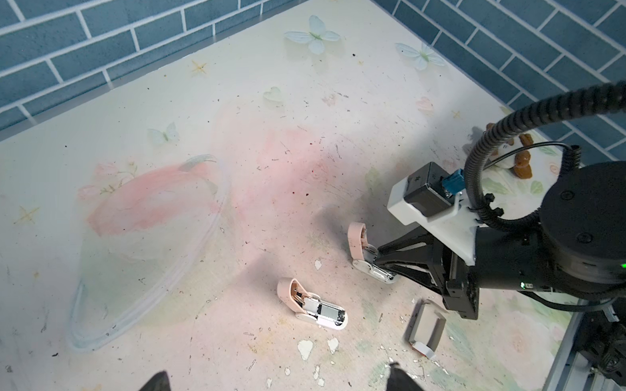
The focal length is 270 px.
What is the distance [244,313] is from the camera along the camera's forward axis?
1.002 ft

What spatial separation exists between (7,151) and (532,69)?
0.924 m

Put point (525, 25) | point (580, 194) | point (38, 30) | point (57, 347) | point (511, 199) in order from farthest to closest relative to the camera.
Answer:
point (525, 25) → point (511, 199) → point (38, 30) → point (57, 347) → point (580, 194)

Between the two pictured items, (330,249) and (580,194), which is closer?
(580,194)

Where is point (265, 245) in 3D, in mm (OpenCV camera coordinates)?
(-66, 65, 353)

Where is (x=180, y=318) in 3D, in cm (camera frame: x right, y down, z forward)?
(-15.4, 13.4, 28.3)

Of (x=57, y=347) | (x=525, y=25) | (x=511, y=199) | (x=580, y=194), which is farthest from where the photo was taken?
(x=525, y=25)

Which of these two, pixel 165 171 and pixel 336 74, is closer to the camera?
pixel 165 171

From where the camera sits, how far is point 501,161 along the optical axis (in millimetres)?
521

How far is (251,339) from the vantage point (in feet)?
0.966

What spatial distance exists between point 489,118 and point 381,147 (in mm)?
266

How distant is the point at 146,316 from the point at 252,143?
0.269m

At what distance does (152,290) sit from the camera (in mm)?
288

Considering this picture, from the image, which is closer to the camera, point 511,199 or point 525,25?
point 511,199

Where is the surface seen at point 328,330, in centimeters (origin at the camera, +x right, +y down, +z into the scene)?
(1.7, 15.8, 32.4)

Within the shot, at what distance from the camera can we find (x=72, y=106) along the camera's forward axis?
1.226ft

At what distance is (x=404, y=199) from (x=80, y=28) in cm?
47.0

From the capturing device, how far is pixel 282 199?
39.3cm

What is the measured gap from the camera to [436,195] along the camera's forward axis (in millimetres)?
233

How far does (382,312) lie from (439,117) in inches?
15.00

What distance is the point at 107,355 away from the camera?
24.6 centimetres

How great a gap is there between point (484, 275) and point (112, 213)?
417 mm

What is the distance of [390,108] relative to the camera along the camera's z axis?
0.547 m
